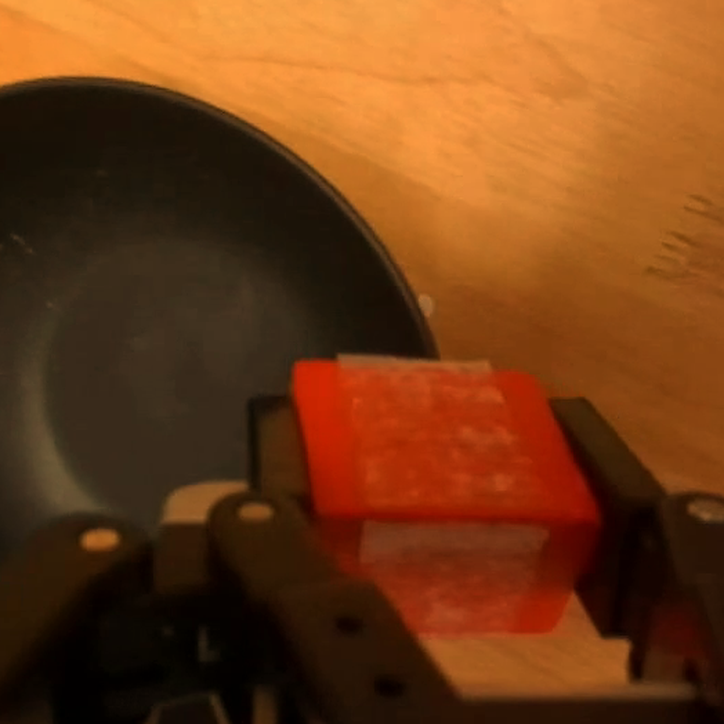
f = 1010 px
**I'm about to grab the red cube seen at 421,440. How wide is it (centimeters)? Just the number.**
4.1

